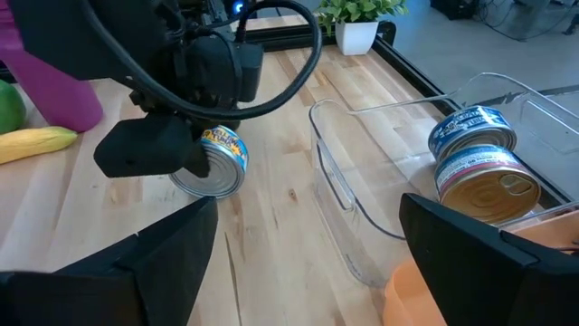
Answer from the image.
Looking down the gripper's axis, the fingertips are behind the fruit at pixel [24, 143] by 25.9 centimeters.
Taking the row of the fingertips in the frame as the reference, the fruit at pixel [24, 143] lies above it.
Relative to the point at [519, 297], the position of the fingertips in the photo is higher.
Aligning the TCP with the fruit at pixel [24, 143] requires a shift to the left.
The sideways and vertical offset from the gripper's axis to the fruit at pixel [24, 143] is 34.7 centimeters left and 5.4 centimeters down.
